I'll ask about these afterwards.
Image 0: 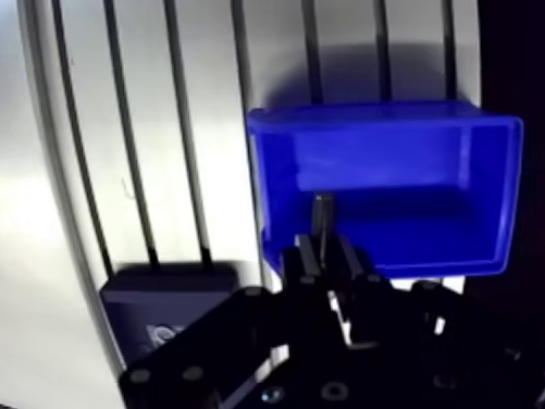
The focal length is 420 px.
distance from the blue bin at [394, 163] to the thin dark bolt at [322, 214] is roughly 5.9 in
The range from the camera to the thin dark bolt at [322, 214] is 6.8 in.
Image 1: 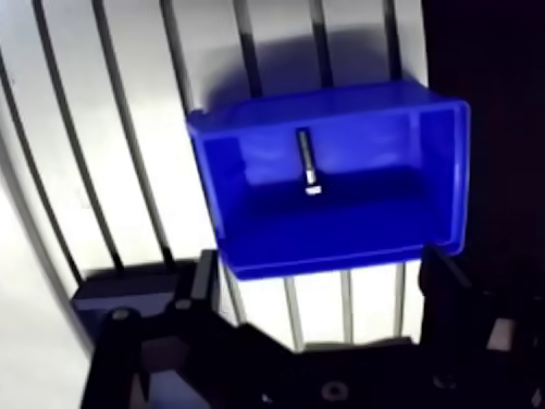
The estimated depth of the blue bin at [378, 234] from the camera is 11.0 in.
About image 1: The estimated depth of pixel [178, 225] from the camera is 13.3 in.
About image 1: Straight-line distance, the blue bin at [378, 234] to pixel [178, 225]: 6.3 in.
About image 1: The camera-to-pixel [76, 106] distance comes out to 11.4 in.
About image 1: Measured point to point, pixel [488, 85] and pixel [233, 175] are 46.0 in apart.
